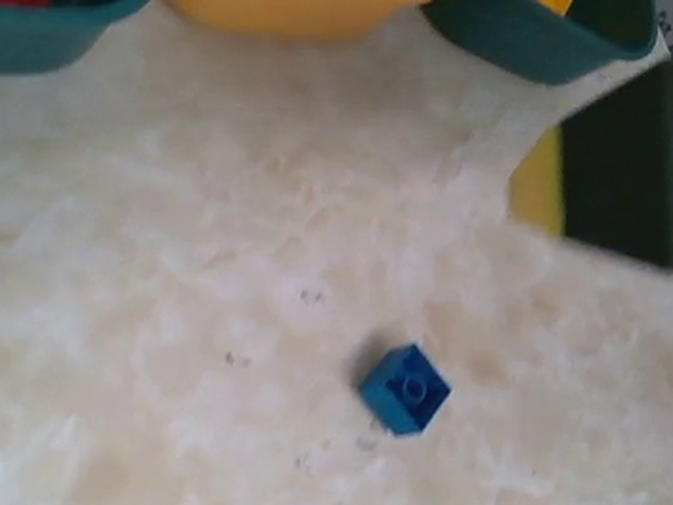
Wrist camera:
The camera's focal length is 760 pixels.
Of the two, the surface at 21,12 and the surface at 291,414, the one nearest the camera is the surface at 21,12.
Of the two, the surface at 446,385 and the surface at 576,241, the one nearest the camera is the surface at 576,241.
Of the two, the surface at 635,41 and the surface at 381,456, the one nearest the camera is the surface at 381,456.
In camera coordinates, the surface at 98,285 has a depth of 0.305 m.
